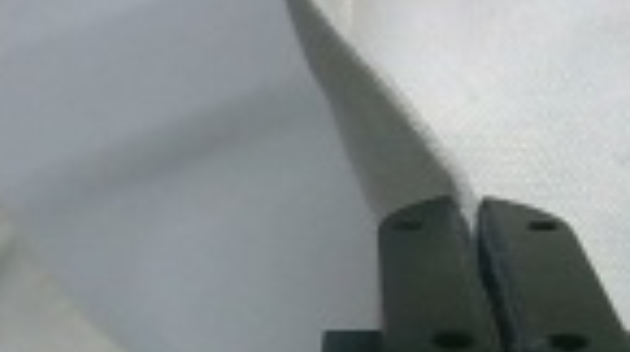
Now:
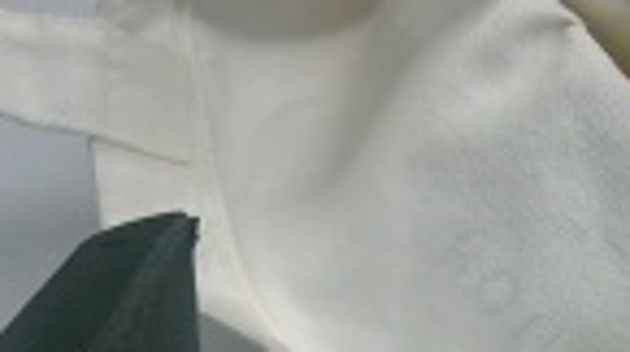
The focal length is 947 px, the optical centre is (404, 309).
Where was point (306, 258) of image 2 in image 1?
hidden
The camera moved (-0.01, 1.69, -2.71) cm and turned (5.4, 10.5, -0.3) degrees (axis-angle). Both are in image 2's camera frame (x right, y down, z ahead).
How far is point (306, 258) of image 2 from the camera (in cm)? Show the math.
Match in image 1: hidden, so can't triangulate
Depth: about 21.2 cm
